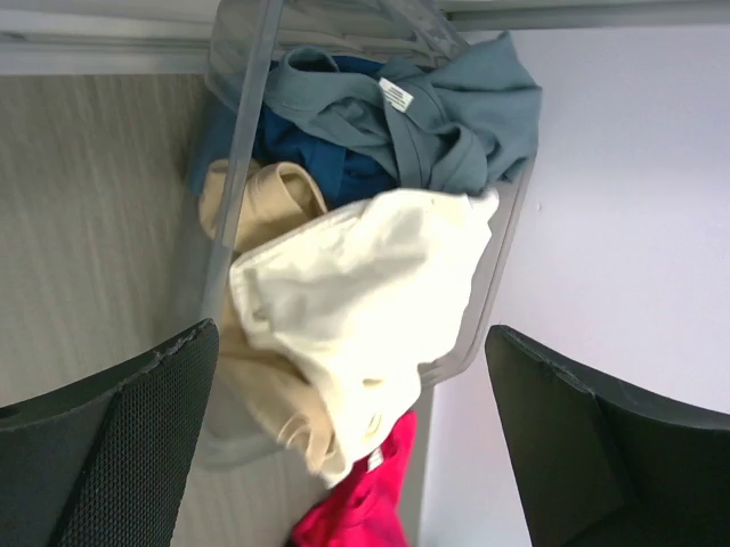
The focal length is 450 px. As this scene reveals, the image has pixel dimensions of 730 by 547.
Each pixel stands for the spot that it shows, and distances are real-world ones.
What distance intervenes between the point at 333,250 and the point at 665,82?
38.0cm

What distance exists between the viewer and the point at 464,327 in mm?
570

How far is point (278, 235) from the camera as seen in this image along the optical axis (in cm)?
30.8

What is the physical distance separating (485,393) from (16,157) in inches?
25.07

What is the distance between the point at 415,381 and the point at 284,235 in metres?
0.205

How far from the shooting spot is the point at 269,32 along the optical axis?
8.50 inches

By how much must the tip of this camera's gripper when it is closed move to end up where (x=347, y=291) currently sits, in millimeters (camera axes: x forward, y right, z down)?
(155, -9, -8)

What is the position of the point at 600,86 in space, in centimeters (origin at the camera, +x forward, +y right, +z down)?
(46.6, 24.7, -20.0)

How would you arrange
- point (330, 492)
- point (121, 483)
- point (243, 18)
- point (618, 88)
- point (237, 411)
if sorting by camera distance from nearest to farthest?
point (121, 483), point (243, 18), point (237, 411), point (618, 88), point (330, 492)

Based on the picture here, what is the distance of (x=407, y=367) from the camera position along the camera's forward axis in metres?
0.373

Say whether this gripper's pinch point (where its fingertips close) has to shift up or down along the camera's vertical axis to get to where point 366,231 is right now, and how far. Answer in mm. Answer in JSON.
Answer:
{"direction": "up", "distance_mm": 49}

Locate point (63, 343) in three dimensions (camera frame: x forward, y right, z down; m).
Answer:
(0.252, -0.172, 0.038)

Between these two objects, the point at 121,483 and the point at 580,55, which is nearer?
the point at 121,483

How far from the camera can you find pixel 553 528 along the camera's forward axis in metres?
0.100

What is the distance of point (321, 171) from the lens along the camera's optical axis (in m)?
0.299

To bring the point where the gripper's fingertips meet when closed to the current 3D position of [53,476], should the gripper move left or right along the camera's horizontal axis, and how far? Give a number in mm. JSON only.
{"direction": "left", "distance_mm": 44}

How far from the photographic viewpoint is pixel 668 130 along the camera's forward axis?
443mm

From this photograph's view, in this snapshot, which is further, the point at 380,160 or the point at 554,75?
the point at 554,75

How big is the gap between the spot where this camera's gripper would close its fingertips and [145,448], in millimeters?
72

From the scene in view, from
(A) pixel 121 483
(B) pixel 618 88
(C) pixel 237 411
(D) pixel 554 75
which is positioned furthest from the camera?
(D) pixel 554 75

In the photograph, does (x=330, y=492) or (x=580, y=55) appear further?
(x=330, y=492)

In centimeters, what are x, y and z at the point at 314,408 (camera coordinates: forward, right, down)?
(31.4, -3.6, 9.3)

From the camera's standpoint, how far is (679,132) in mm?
439

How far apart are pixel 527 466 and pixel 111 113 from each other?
0.844ft

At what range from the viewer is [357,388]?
0.327m

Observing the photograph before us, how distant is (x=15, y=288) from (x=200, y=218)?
0.108 metres

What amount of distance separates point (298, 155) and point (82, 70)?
12.2 centimetres
